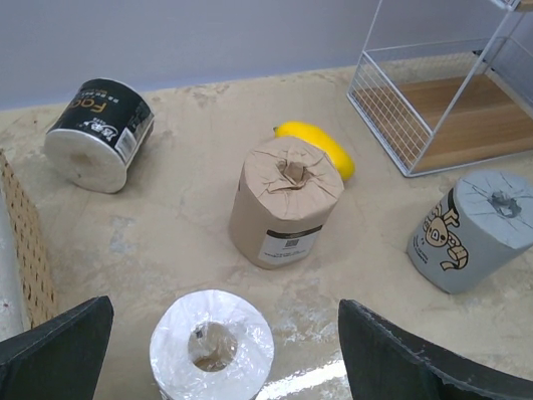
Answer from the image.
<question>Is the hand placed to the right of the yellow fruit at pixel 317,136?
1) Yes
2) No</question>
<answer>2)</answer>
<question>Select right or left: where are the gripper jaws relative to the tan roll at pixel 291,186 in the photo?
1) left
2) right</question>
<answer>1)</answer>
